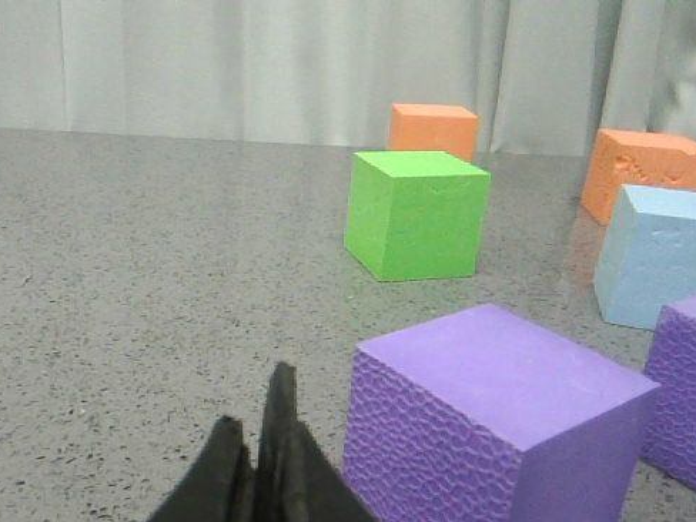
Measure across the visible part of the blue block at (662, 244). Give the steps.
Physical size: about 7.8 cm
Edge pixels: (652, 329), (669, 188)
Apparent size = sqrt((669 - 652)^2 + (329 - 188)^2) = 142 px
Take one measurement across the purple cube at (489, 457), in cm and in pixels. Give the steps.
Physical size: about 8.9 cm
Edge pixels: (350, 394), (619, 516)
Apparent size = sqrt((619 - 350)^2 + (516 - 394)^2) = 295 px
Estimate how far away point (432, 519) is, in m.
0.19
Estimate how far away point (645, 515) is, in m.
0.23
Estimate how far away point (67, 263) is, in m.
0.41
